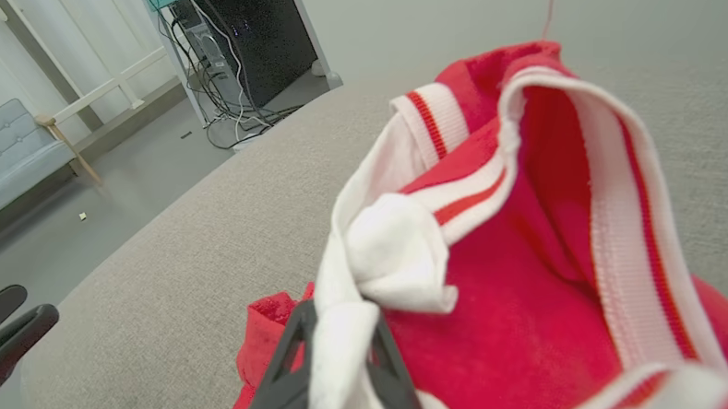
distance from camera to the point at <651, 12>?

21.6 inches

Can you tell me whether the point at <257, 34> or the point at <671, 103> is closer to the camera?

the point at <671, 103>

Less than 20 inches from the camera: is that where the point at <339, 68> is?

no

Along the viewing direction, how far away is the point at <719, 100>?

11.7 inches

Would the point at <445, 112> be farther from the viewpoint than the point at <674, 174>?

no

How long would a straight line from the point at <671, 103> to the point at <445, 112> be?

10.1 inches

